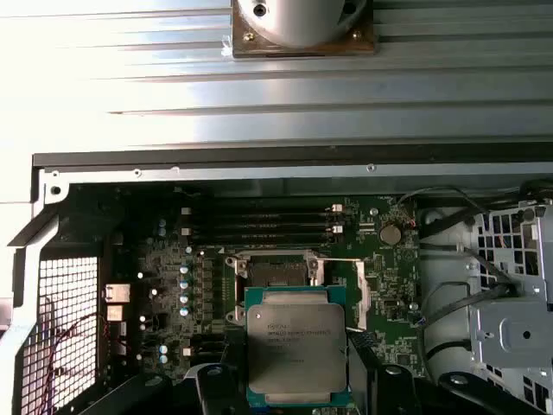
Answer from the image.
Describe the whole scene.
A robot gripper holds a silver processor with a green edge above an open computer case. Inside the case is a green motherboard with memory slots, an empty-looking socket area and a round coin battery, with cables and a perforated metal part on the right and a white mesh panel on the left. Behind the case is a ridged, shiny metal surface with a round metal fixture on it.
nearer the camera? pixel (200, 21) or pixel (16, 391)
pixel (16, 391)
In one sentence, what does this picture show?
A view from above of a gripper holding a computer processor over the motherboard in an open computer case.
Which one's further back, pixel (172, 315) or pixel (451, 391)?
pixel (172, 315)
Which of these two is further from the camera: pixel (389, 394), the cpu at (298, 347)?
cpu at (298, 347)
